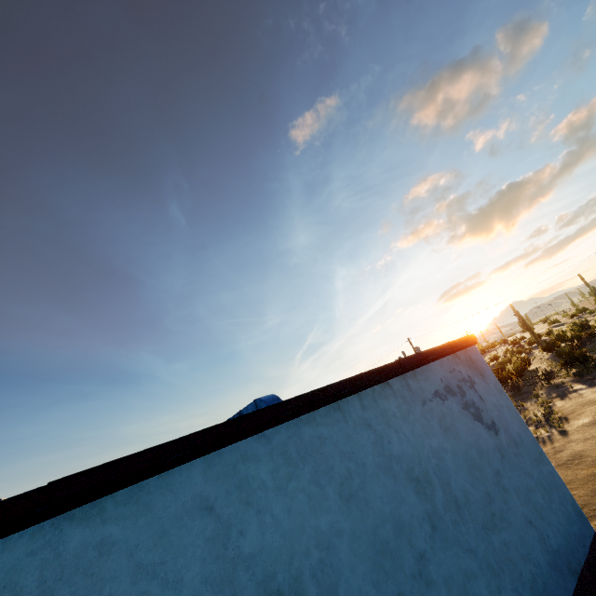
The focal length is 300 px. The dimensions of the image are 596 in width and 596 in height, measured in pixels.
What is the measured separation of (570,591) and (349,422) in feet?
15.1

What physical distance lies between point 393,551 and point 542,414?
60.5 ft

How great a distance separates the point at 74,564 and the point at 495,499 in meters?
5.91

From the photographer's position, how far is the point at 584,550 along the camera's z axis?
17.8ft

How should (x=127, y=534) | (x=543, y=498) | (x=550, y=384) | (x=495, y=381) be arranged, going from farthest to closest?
(x=550, y=384) → (x=495, y=381) → (x=543, y=498) → (x=127, y=534)

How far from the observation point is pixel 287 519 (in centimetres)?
335

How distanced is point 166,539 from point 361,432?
274cm

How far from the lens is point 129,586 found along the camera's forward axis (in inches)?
99.1

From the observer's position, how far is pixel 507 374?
30.7 m

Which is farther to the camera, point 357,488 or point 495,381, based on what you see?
point 495,381

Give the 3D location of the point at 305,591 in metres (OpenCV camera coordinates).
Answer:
(0.08, 3.04, 3.09)

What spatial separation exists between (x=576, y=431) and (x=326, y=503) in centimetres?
1547

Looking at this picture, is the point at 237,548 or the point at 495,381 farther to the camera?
the point at 495,381

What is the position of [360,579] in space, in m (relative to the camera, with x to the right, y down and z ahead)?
(0.72, 3.21, 3.39)

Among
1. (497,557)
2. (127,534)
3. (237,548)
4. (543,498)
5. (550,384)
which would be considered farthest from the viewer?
(550,384)

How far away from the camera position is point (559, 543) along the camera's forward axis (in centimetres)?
521

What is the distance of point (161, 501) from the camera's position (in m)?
2.91

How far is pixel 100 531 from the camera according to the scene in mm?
2600

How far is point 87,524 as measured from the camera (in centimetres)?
258

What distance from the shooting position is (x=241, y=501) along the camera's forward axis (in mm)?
3230

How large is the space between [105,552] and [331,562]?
2.32 meters

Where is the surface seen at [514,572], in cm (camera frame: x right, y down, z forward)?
(323, 409, 445)

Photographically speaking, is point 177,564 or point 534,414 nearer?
point 177,564
